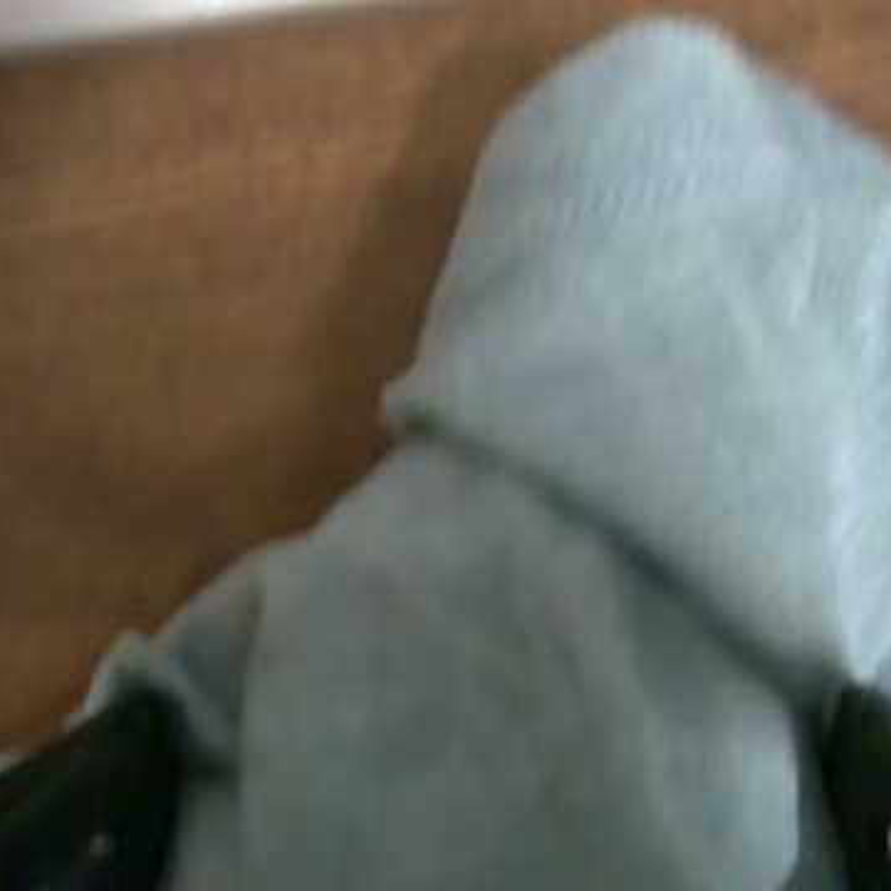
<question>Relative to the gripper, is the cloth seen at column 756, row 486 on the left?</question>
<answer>no</answer>
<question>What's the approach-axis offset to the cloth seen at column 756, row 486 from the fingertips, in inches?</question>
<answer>Approx. 0.6 in.</answer>
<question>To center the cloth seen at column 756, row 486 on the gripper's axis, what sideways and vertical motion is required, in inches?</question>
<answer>1.2 in right, then 1.0 in up.</answer>
